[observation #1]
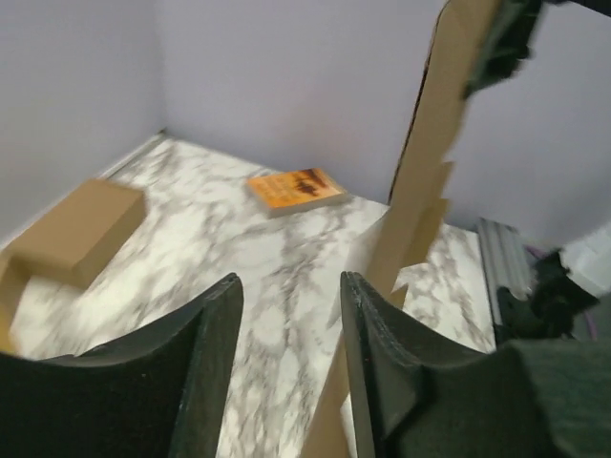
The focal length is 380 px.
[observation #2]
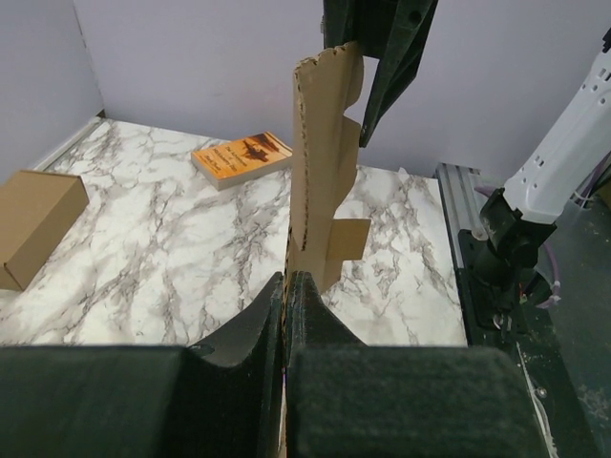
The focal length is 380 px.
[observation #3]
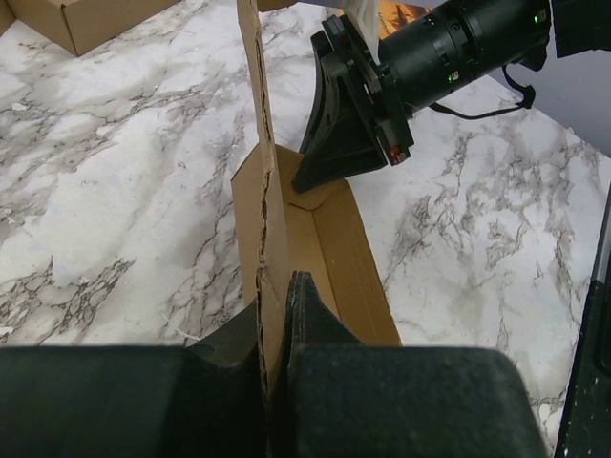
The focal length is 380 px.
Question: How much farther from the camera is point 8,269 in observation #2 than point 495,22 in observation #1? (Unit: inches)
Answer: 6.7

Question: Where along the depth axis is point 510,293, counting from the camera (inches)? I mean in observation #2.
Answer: 22.0

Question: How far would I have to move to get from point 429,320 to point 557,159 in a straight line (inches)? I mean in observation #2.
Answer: 10.0

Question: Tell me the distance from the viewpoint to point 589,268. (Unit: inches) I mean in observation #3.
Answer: 17.1

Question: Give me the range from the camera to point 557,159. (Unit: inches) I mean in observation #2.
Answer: 16.6

